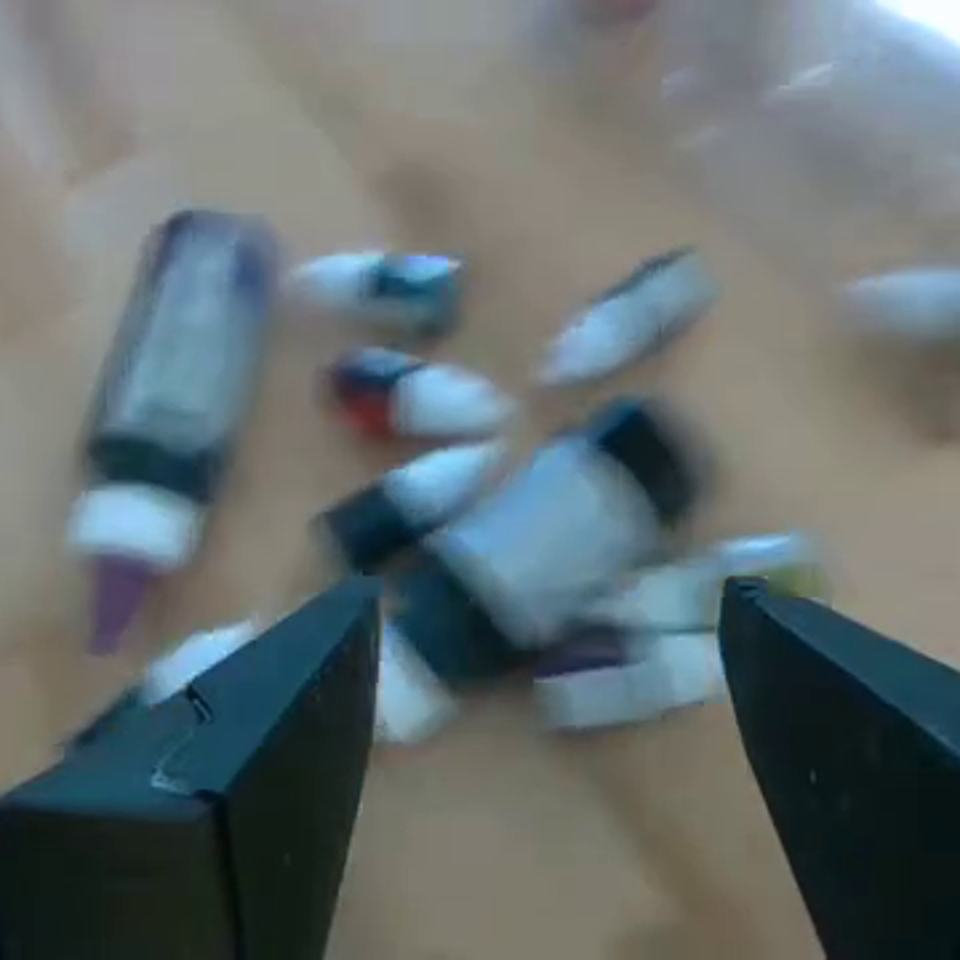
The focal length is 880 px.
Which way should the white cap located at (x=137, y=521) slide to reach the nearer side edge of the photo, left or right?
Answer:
Left.
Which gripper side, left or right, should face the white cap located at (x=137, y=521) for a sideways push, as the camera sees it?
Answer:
Left.
